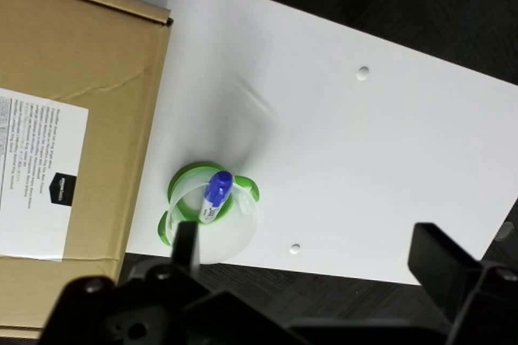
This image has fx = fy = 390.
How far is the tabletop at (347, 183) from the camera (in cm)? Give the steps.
Real span ≈ 30.4 cm
Endpoints: (333, 275), (371, 35)
Span in the image = √((371 − 333)² + (275 − 35)²) = 243 px
Distance = focal length × real span ÷ span in the image = 390 × 30.4 ÷ 243 = 48.8 cm
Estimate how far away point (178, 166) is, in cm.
42.5
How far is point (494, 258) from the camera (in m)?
1.479
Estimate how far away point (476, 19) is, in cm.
108.3
